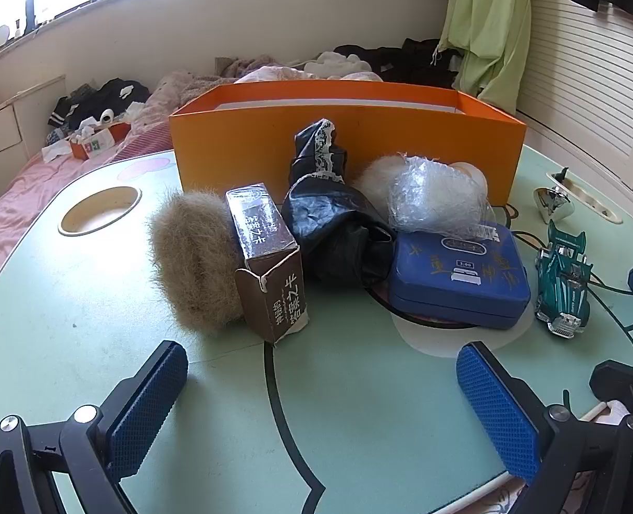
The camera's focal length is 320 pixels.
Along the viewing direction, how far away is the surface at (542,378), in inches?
4.0 in
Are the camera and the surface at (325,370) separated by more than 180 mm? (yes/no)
no
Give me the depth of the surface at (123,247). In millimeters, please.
180 mm
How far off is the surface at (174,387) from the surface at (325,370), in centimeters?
5.6 cm
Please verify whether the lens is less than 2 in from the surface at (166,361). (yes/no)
no
